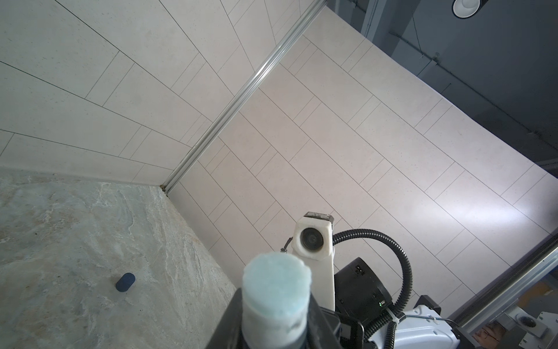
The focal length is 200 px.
camera proximity the small dark blue cap @ x=125, y=281 vs point x=262, y=37 ... The small dark blue cap @ x=125, y=281
point x=264, y=132 distance to camera ... 30.8 inches
distance from camera to the marbled table @ x=75, y=241 ... 16.0 inches
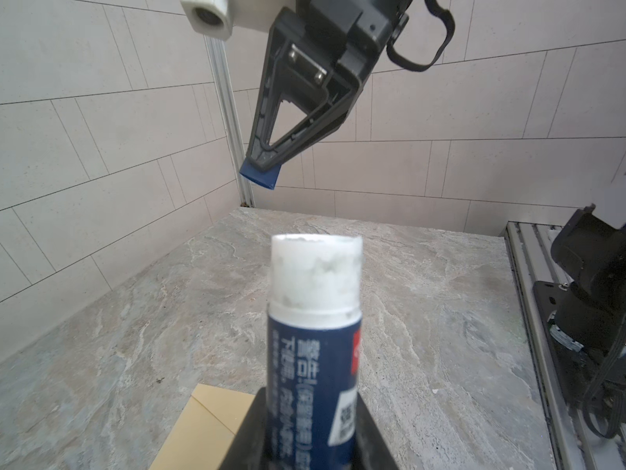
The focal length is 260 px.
camera proximity point x=537, y=228 vs point x=169, y=344 ... Point x=169, y=344
the uncapped dark-blue glue stick @ x=313, y=346 distance to camera ... 2.3 inches
distance from camera to point x=214, y=408 ... 11.9 inches
